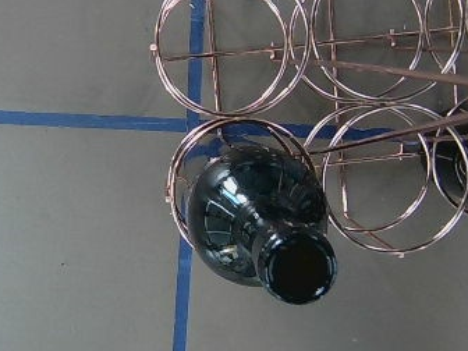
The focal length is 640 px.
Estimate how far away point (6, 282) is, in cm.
49.1
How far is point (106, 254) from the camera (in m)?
0.489
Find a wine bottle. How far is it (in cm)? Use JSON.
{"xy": [256, 205], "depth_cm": 30.3}
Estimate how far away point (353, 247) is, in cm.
48.9
